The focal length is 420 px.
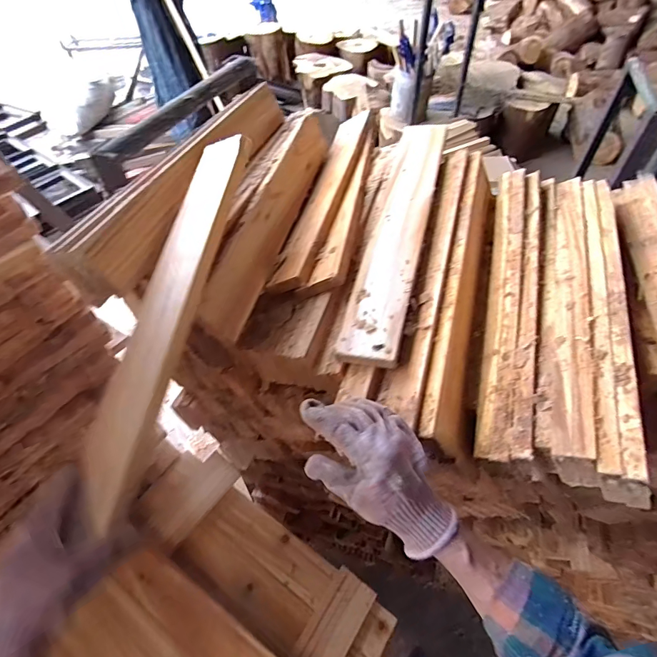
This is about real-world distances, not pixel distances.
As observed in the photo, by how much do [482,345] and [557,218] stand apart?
0.923ft

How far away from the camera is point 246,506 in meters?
0.805

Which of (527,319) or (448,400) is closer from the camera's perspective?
(448,400)

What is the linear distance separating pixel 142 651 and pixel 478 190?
35.40 inches

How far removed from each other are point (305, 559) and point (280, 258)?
541 millimetres

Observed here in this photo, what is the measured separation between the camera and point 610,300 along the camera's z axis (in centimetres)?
52.7

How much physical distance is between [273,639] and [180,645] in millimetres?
147

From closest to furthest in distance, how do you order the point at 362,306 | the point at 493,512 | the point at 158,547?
the point at 362,306, the point at 493,512, the point at 158,547

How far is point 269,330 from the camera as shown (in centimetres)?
57.0

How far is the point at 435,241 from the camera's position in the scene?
60.3 centimetres

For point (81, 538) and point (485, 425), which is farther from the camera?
point (485, 425)

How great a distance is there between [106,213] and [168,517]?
574 mm

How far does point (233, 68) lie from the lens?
80.0 centimetres

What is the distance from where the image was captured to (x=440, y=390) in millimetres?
465

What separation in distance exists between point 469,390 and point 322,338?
0.195 m

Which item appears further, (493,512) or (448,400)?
(493,512)

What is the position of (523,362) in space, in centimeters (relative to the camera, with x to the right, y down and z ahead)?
(23.7, 4.1, 50.6)

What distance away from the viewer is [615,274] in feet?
1.819

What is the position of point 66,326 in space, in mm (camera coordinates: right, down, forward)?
(-373, -3, 592)

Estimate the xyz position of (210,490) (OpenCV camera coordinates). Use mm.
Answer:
(-233, 319, 815)

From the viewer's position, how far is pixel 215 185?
21.50 inches

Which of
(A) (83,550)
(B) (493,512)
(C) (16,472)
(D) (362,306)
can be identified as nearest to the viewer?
(A) (83,550)

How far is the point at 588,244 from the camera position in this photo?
606mm
